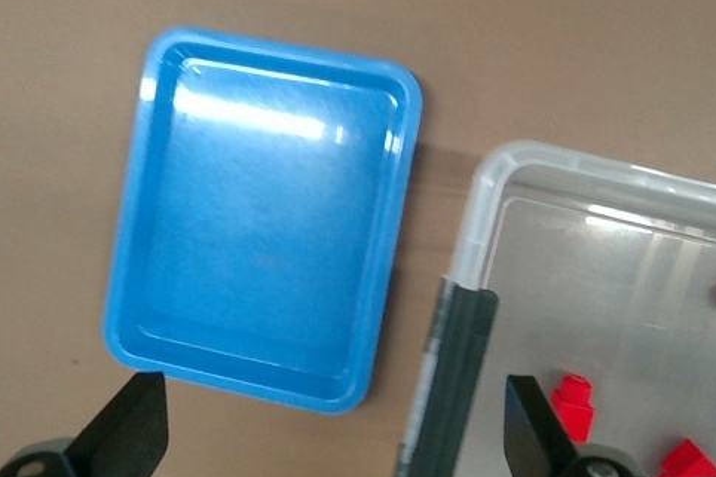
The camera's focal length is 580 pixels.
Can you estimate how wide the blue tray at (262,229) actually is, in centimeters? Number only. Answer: 26.5
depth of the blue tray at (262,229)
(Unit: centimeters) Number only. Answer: 56.9
